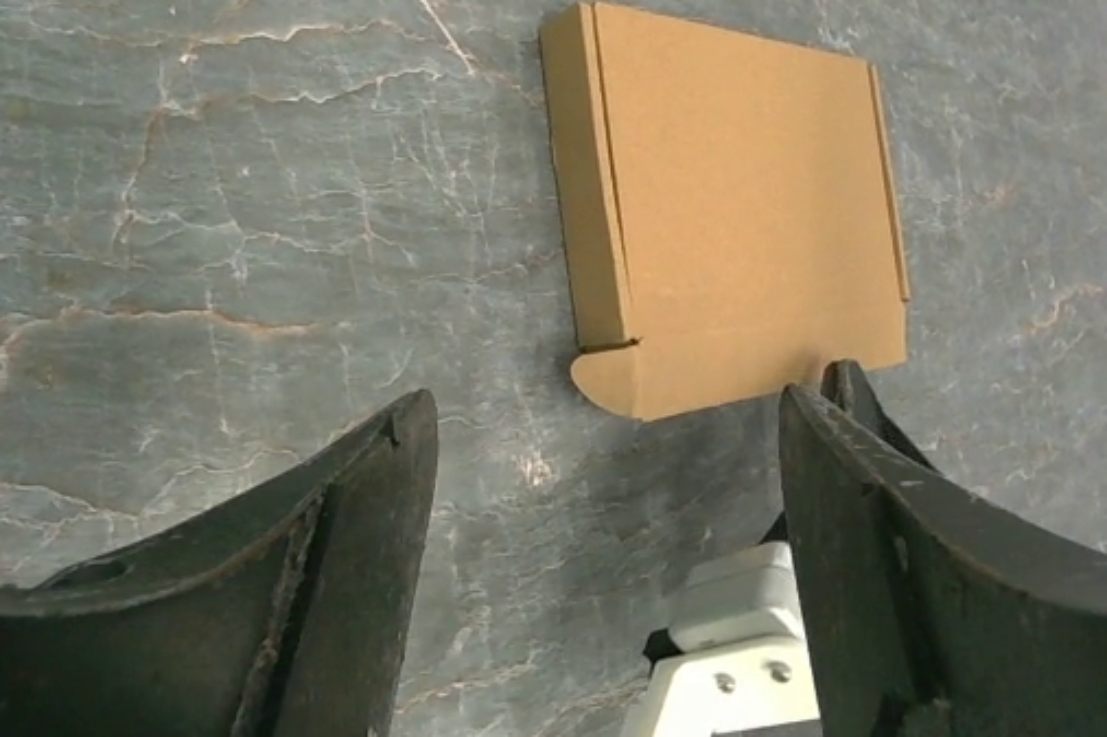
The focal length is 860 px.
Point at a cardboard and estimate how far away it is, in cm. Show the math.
Pixel: (738, 256)
Edge pixels: (712, 27), (745, 395)
Apparent span = √((745 − 712)² + (395 − 27)²) = 369 px
Physical span ≈ 15.8 cm
Distance from the camera = focal length × physical span ÷ apparent span = 860 × 15.8 ÷ 369 = 36.8 cm
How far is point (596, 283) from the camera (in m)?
0.33
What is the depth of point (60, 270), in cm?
22.9
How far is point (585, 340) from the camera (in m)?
0.34
